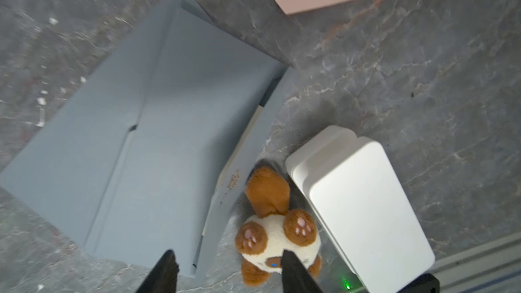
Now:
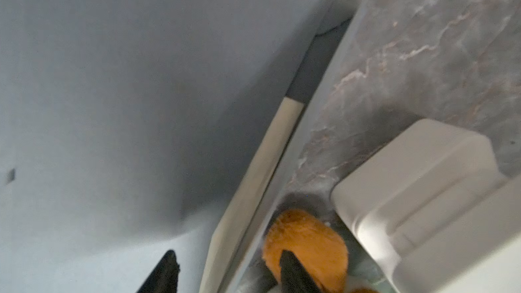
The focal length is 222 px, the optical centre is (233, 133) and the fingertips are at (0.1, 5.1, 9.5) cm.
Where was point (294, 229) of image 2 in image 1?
[262, 175]
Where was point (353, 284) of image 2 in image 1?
[292, 207]
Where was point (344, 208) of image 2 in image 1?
[289, 168]
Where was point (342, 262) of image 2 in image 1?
[286, 193]
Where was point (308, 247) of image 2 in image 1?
[269, 185]
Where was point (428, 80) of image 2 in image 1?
[332, 105]
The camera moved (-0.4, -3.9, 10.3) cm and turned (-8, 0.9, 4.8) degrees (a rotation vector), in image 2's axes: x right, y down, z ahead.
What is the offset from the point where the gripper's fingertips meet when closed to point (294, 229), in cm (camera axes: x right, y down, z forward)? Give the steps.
In image 1: (262, 175)
Lens distortion: small
With the camera's turn undone = (262, 175) rotated by (8, -0.9, -4.8) degrees = (260, 141)
Disparity in y = 141 - 229 = -88 px
Pixels from centre = 141 - 133 = 8 px
Depth = (focal length * move down - pixels from centre * move ahead) / disparity = (222 * (-3.9) - 8 * 10.3) / (-88) = (-865.8 - 82.4) / (-88) = -948.2 / (-88) = 10.8 cm
Right of the camera ~ 3.0 cm
Down from the camera ~ 4.4 cm
From the fingertips = (right, down, depth) - fingertips = (3.0, 4.4, 10.8) - (0.1, 5.1, 9.5) = (2.9, -0.7, 1.3) cm
Between the fingers? maybe
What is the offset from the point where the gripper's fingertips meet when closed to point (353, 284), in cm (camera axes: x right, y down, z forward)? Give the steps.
In image 1: (292, 207)
Lens distortion: small
With the camera's turn undone = (292, 207) rotated by (8, -0.9, -4.8) degrees = (291, 169)
Disparity in y = 169 - 284 = -115 px
Pixels from centre = 169 - 133 = 36 px
Depth = (focal length * move down - pixels from centre * move ahead) / disparity = (222 * (-3.9) - 36 * 10.3) / (-115) = (-865.8 - 370.8) / (-115) = -1236.6 / (-115) = 10.8 cm
Right of the camera ~ 5.8 cm
Down from the camera ~ 6.8 cm
From the fingertips = (right, down, depth) - fingertips = (5.8, 6.8, 10.8) - (0.1, 5.1, 9.5) = (5.7, 1.7, 1.3) cm
Between the fingers? no
